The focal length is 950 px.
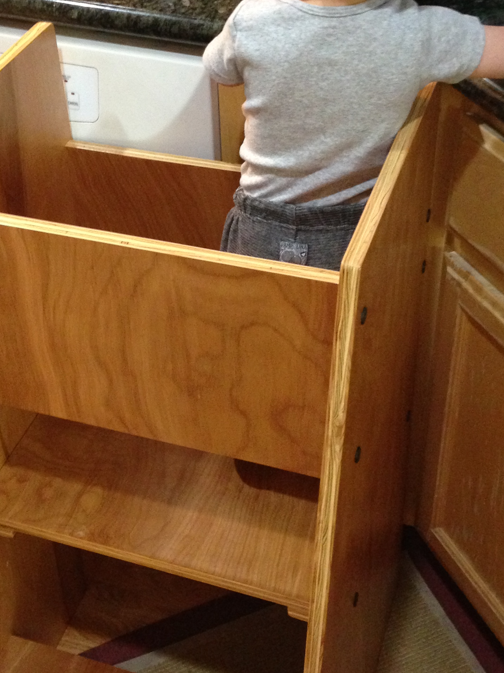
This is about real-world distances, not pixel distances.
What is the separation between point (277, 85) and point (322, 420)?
32 cm

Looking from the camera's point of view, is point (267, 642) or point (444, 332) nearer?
point (444, 332)

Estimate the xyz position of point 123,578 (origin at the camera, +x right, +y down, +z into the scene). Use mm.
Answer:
(-212, 395, 1574)

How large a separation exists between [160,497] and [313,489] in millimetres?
185

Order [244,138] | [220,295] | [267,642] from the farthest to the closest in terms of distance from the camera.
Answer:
[267,642]
[244,138]
[220,295]

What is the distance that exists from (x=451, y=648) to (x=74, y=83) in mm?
988

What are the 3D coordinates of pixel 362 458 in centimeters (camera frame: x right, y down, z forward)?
(11, 12, 98)

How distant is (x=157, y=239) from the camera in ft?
3.61

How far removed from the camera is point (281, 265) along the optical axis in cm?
81

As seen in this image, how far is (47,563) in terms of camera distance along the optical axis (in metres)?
1.42

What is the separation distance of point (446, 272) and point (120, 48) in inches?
18.9

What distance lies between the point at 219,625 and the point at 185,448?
428 mm

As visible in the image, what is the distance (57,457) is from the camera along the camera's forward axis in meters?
1.22

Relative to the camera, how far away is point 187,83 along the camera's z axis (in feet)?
3.60

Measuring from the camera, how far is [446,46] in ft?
2.84

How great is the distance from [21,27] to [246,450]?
61 centimetres

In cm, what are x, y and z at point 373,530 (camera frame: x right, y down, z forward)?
(15, 23, 117)

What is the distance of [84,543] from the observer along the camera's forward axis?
111cm

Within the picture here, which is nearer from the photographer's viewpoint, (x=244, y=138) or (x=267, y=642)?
(x=244, y=138)

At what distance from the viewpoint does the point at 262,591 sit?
41.2 inches

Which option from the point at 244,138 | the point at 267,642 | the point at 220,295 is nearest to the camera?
the point at 220,295

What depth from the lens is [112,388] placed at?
3.12 feet

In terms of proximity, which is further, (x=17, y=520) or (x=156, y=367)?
(x=17, y=520)
